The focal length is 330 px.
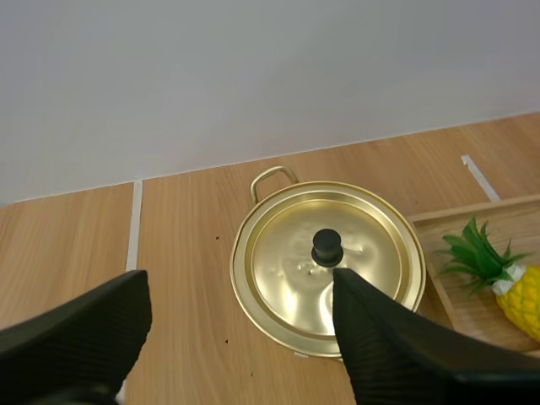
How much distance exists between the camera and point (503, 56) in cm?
38.1

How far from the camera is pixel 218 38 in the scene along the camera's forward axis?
321mm

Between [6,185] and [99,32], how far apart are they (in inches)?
10.99

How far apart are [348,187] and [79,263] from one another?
0.327m

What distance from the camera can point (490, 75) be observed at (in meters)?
0.400

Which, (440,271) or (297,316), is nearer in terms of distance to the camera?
(297,316)

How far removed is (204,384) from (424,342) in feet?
0.981

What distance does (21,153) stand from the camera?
1.319 ft

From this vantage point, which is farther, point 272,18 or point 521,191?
point 521,191

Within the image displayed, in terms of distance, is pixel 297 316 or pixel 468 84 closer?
pixel 297 316

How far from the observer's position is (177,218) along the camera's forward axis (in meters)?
0.425

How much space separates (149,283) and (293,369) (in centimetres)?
18.8

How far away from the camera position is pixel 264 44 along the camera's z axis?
13.08 inches

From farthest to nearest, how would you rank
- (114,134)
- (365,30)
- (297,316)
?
(114,134) > (365,30) > (297,316)

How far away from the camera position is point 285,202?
0.336 m

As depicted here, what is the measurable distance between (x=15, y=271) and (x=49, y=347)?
42.0 centimetres

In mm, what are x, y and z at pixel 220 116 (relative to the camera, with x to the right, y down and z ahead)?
(-67, -102, 397)

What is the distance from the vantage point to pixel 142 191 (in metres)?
0.455

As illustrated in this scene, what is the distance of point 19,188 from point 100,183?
106mm

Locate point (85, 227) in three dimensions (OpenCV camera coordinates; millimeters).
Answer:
(-247, 35, 422)

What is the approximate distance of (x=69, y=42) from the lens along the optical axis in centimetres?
30.6

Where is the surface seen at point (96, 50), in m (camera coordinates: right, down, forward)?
(-0.174, -0.146, 0.314)

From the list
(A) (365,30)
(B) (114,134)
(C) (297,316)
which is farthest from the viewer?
(B) (114,134)
